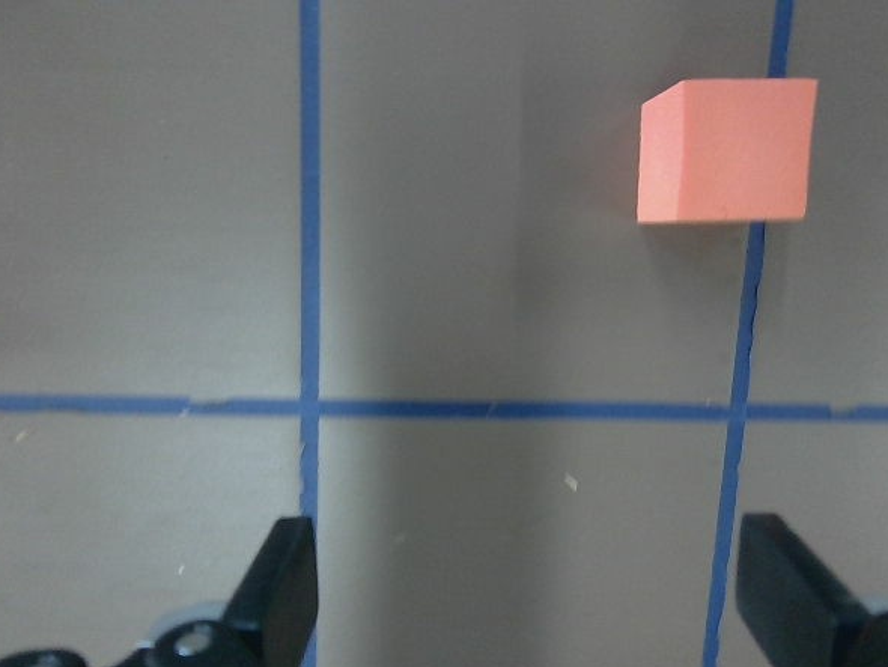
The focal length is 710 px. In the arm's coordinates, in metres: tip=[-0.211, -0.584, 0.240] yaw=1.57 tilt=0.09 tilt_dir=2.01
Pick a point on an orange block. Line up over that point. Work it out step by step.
Orange block: at (727, 149)
Where the gripper would land: (471, 359)
Offset right in the image ≈ 0.113 m
Offset up in the image ≈ 0.103 m
Image right, in the arm's axes = (cos(yaw), sin(yaw)) = (cos(1.57), sin(1.57)) = (0.001, 1.000)
Image up, in the arm's axes = (-sin(yaw), cos(yaw)) = (-1.000, 0.001)
Move = offset right * image right + offset up * image up = 0.113 * (0.001, 1.000) + 0.103 * (-1.000, 0.001) = (-0.103, 0.113) m
Goal = tip + move = (-0.211, -0.584) + (-0.103, 0.113) = (-0.314, -0.471) m
Distance to move = sqrt((-0.103)^2 + 0.113^2) = 0.153 m
Lined up already (within 0.02 m)? 0.153 >= 0.02, so no
